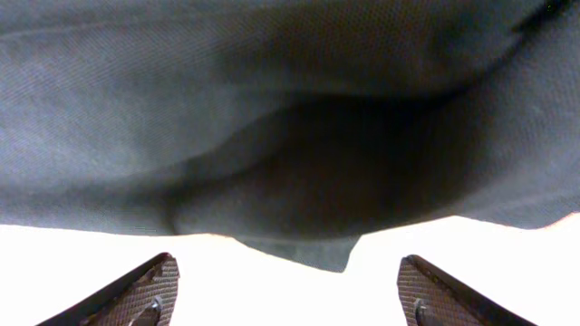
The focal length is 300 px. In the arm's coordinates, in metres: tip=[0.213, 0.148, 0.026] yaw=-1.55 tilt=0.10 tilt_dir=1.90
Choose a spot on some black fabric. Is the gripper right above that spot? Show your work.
Black fabric: at (273, 121)
Spot straight below the gripper: (291, 236)
Error right in the image ≈ -0.007 m
Error up in the image ≈ 0.040 m
Image right, in the arm's axes = (cos(yaw), sin(yaw)) = (cos(-1.55), sin(-1.55)) = (0.021, -1.000)
Image up, in the arm's axes = (-sin(yaw), cos(yaw)) = (1.000, 0.021)
Move = error right × image right + error up × image up = -0.007 × (0.021, -1.000) + 0.040 × (1.000, 0.021) = (0.040, 0.008) m
Target = tip + move = (0.213, 0.148) + (0.040, 0.008) = (0.253, 0.156) m
Distance to move = √(0.040² + 0.008²) = 0.041 m
Lined up (within 0.02 m)? 0.041 ≥ 0.02, so no
